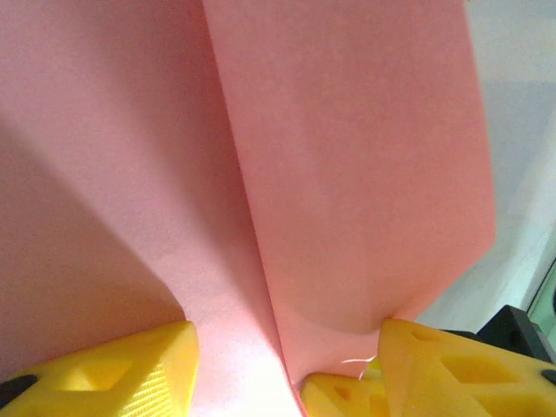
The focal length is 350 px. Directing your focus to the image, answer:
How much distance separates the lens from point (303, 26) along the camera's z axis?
76mm

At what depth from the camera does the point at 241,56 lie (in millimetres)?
72

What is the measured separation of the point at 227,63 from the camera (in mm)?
71

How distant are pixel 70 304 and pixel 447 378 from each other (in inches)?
2.90

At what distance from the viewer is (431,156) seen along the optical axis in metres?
0.115

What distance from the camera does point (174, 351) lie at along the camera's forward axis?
0.078m

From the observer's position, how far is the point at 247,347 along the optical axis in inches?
4.32

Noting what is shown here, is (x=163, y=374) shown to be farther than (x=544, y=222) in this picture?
No

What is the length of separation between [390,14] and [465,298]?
0.683 feet

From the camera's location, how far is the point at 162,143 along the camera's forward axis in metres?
0.069

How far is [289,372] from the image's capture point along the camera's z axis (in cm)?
12.8

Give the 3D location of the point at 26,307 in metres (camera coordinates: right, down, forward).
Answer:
(-0.048, 0.019, 0.065)

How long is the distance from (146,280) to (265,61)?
5.5 centimetres

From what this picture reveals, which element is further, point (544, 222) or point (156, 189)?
point (544, 222)

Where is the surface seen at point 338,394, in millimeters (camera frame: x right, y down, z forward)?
(21, 65, 120)

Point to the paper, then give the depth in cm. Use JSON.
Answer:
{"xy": [350, 173], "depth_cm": 9.8}

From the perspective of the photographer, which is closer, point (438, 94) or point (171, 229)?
point (171, 229)

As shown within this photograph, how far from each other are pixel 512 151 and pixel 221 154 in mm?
177
